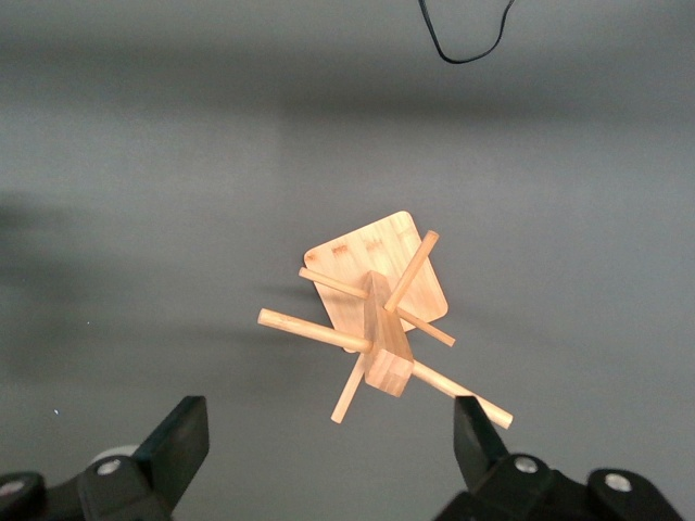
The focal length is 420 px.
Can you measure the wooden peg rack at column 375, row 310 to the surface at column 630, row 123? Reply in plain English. Just about 49.1 centimetres.
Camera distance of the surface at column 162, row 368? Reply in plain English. Approximately 63.3 centimetres.
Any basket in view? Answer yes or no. no
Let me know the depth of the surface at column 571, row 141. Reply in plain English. The depth is 58.0 centimetres.
